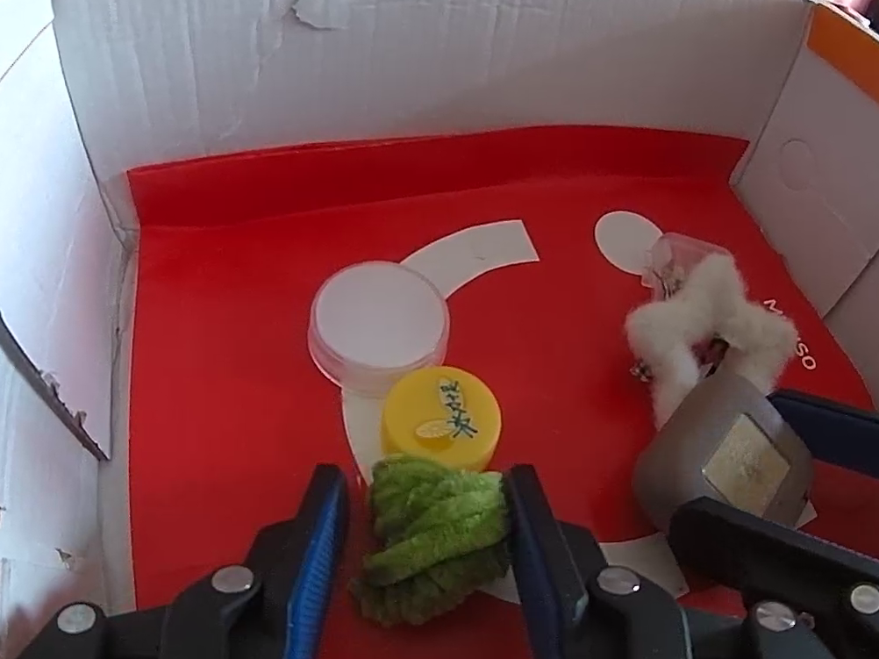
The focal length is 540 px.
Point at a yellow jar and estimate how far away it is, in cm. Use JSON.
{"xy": [441, 420], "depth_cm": 12.9}
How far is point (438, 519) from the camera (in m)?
0.103
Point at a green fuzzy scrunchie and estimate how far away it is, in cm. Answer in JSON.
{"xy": [432, 547], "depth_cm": 10.1}
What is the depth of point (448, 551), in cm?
10.1
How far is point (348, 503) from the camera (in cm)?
12.1
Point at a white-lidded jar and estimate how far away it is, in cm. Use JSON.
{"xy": [380, 324], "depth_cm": 14.6}
